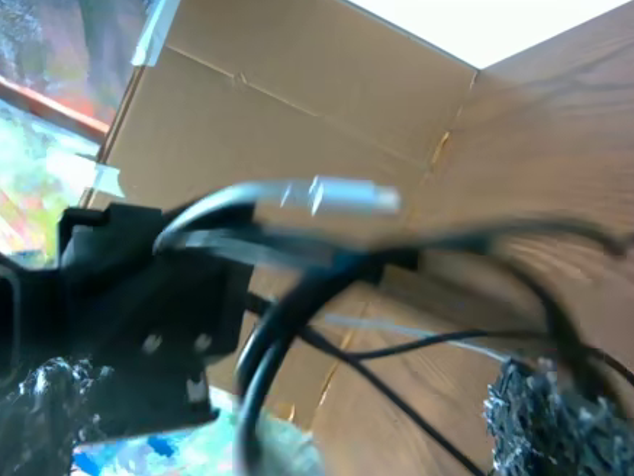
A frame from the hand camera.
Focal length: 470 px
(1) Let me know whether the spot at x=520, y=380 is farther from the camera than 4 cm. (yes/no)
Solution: Yes.
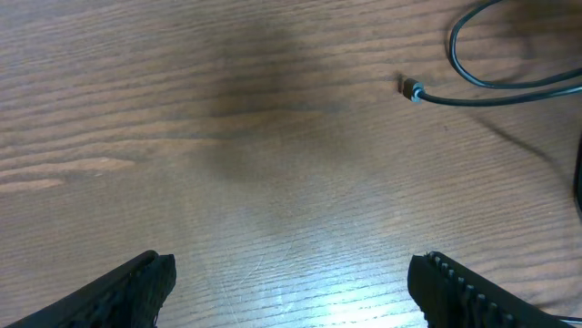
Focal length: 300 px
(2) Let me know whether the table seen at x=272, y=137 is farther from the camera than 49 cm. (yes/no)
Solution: No.
